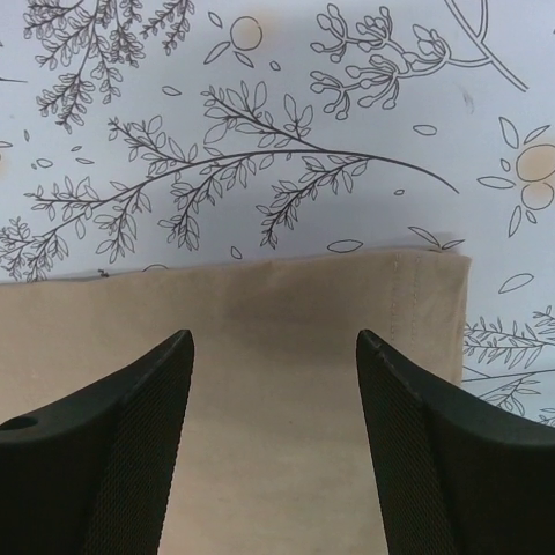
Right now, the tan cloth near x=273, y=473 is 75 mm from the gripper tips.
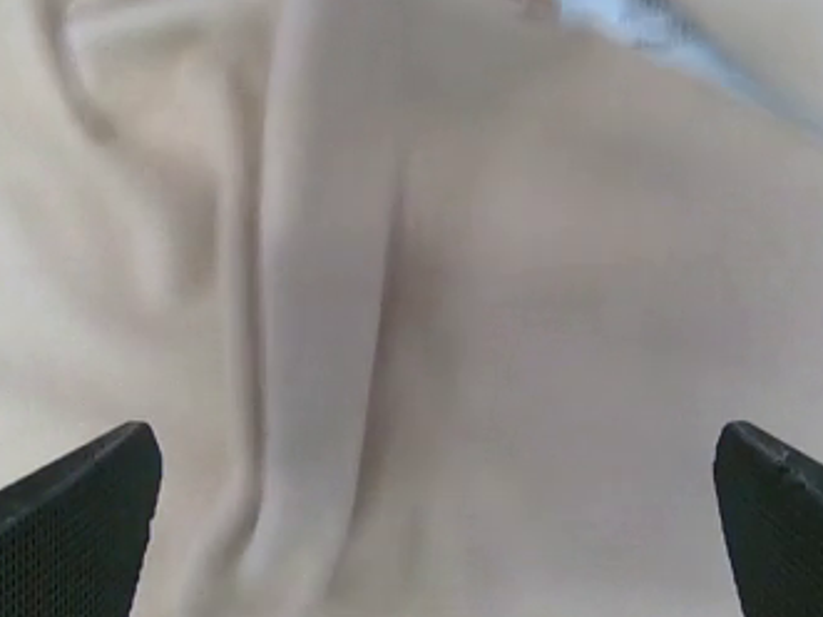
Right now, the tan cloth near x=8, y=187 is 127 mm from the gripper tips.
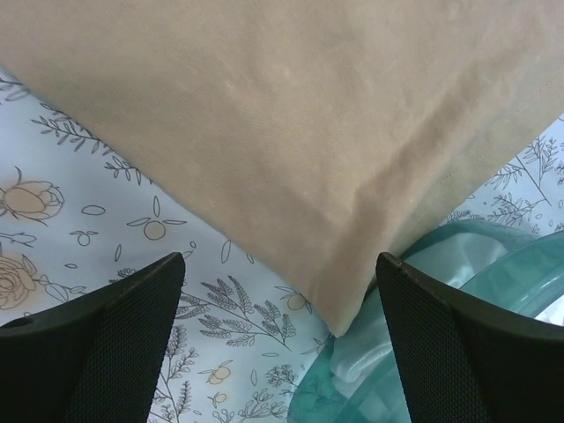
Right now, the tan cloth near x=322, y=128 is 63 mm from the gripper tips.
